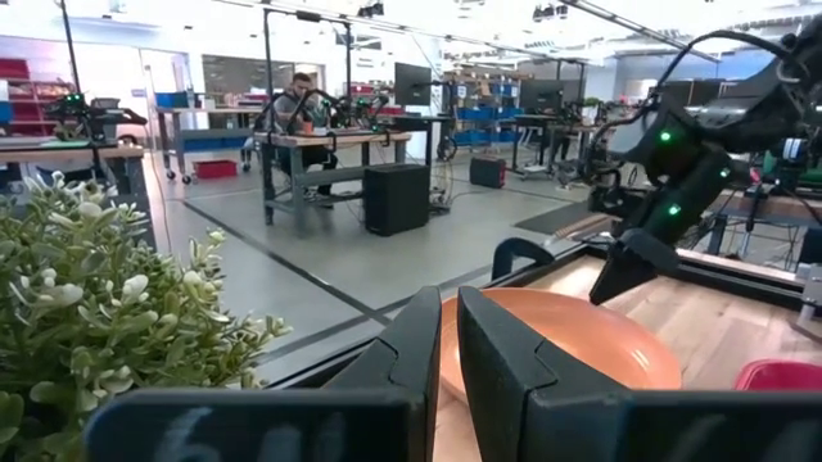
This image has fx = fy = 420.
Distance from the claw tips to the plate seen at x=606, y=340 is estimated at 17 in.
